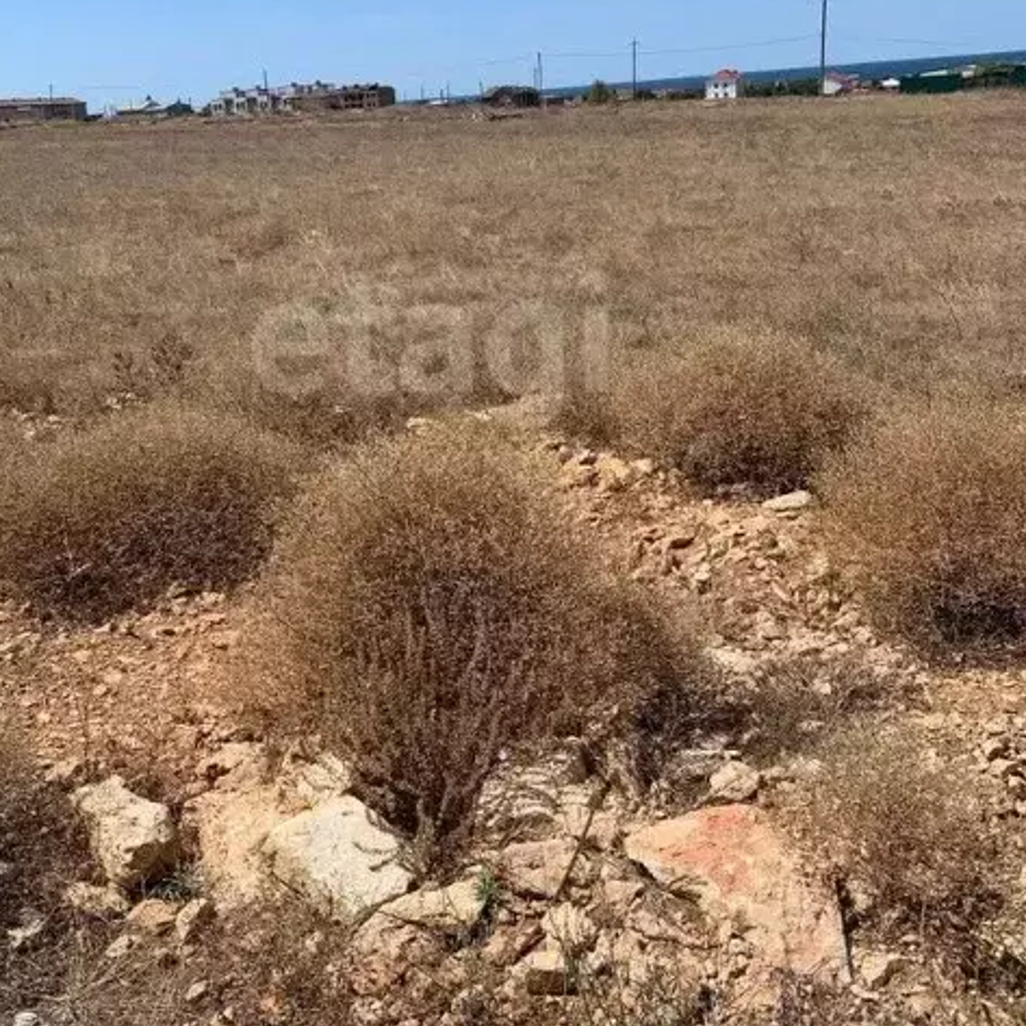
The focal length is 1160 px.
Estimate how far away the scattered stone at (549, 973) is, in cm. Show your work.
Edge pixels: (514, 970), (576, 970)
Real span ≈ 13.2 cm
Apparent span = 576 - 514 = 62 px
Distance from the camera = focal length * real span / apparent span = 1160 * 13.2 / 62 = 247.0 cm
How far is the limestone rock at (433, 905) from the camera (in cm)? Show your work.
Edge pixels: (377, 913), (487, 881)
Real span ≈ 26.9 cm
Apparent span = sqrt((487 - 377)^2 + (913 - 881)^2) = 115 px
Distance from the camera = focal length * real span / apparent span = 1160 * 26.9 / 115 = 271.3 cm
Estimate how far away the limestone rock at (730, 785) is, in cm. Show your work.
Edge pixels: (708, 781), (760, 781)
Real span ≈ 14.1 cm
Apparent span = 760 - 708 = 52 px
Distance from the camera = focal length * real span / apparent span = 1160 * 14.1 / 52 = 314.5 cm
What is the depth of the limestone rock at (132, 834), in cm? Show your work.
Edge pixels: (111, 777), (147, 886)
Real span ≈ 30.0 cm
Apparent span = sqrt((147 - 111)^2 + (886 - 777)^2) = 115 px
Distance from the camera = focal length * real span / apparent span = 1160 * 30.0 / 115 = 302.6 cm
